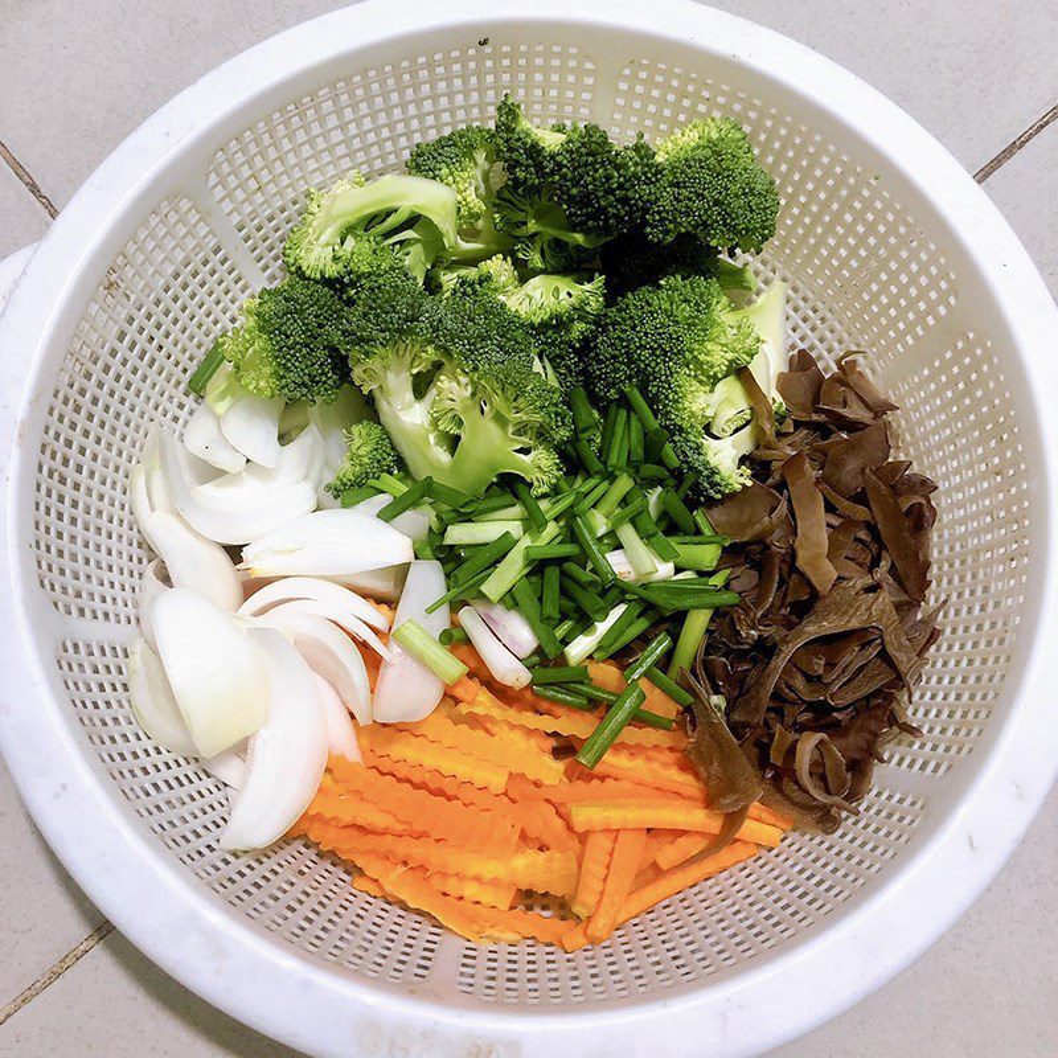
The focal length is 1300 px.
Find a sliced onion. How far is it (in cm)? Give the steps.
Pixel: (281, 750)
Opposite edges: (262, 848), (291, 644)
Size in the image = √((291 − 262)² + (848 − 644)²) = 206 px
Real size ≈ 5.7 cm
Distance from the camera = focal length × real size / size in the image = 1300 × 5.7 / 206 = 36.0 cm
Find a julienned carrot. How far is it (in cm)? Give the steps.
Pixel: (665, 820)
Opposite edges: (570, 810), (782, 833)
Size in the image = √((782 − 570)² + (833 − 810)²) = 213 px
Real size ≈ 6.0 cm
Distance from the camera = focal length × real size / size in the image = 1300 × 6.0 / 213 = 36.6 cm
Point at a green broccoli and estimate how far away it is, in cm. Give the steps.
Pixel: (458, 386)
Opposite edges: (360, 294), (556, 482)
Size in the image = √((556 − 360)² + (482 − 294)²) = 272 px
Real size ≈ 7.5 cm
Distance from the camera = focal length × real size / size in the image = 1300 × 7.5 / 272 = 35.8 cm
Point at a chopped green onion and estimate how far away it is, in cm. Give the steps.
Pixel: (611, 725)
Opposite edges: (583, 765), (640, 687)
Size in the image = √((640 − 583)² + (765 − 687)²) = 97 px
Real size ≈ 2.8 cm
Distance from the camera = focal length × real size / size in the image = 1300 × 2.8 / 97 = 37.5 cm
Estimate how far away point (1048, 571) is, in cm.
35.3
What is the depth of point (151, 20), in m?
0.42
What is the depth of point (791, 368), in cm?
40.0
